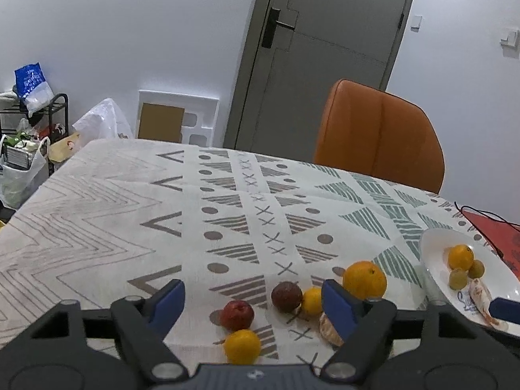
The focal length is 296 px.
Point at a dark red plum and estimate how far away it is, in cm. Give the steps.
Pixel: (237, 314)
Edges: (223, 308), (251, 323)
Size in the image = √((251 - 223)² + (323 - 308)²) = 32 px
True size ≈ 2.3 cm
Distance = focal length × true size / size in the image = 296 × 2.3 / 32 = 21.3 cm
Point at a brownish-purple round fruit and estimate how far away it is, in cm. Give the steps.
Pixel: (287, 297)
Edges: (276, 307), (297, 285)
Size in the image = √((297 - 276)² + (307 - 285)²) = 30 px
True size ≈ 2.5 cm
Distance = focal length × true size / size in the image = 296 × 2.5 / 30 = 24.7 cm
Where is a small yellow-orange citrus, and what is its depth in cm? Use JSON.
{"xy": [242, 346], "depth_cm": 17.9}
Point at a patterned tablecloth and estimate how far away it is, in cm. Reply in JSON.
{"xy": [98, 223], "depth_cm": 26.5}
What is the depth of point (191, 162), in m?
0.419
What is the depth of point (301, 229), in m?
0.329
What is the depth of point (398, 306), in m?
0.260
